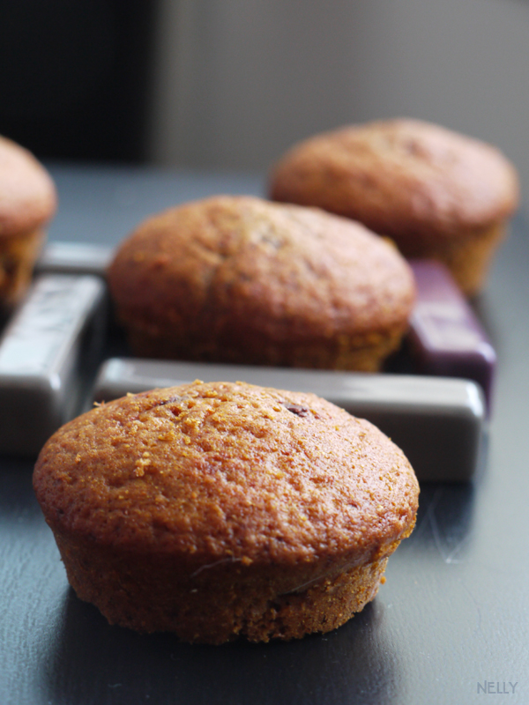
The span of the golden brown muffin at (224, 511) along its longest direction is 70mm.
